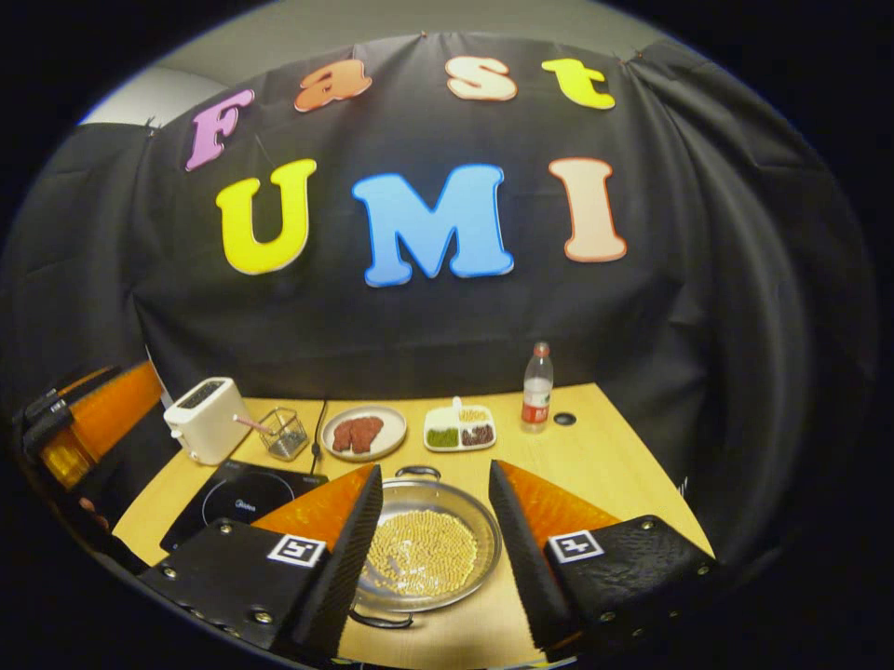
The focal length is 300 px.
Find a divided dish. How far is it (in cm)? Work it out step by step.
Pixel: (459, 430)
Edge pixels: (425, 426), (494, 423)
Size in the image = √((494 − 425)² + (426 − 423)²) = 69 px
True size ≈ 15.8 cm
Depth = focal length × true size / size in the image = 300 × 15.8 / 69 = 68.7 cm
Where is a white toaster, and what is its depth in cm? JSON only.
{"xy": [204, 421], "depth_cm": 49.4}
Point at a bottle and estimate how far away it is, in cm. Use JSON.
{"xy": [537, 389], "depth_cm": 57.0}
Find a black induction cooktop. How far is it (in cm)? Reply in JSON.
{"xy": [239, 495], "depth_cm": 39.2}
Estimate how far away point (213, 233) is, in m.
0.61
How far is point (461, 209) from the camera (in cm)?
60.5
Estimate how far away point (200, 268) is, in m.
0.63
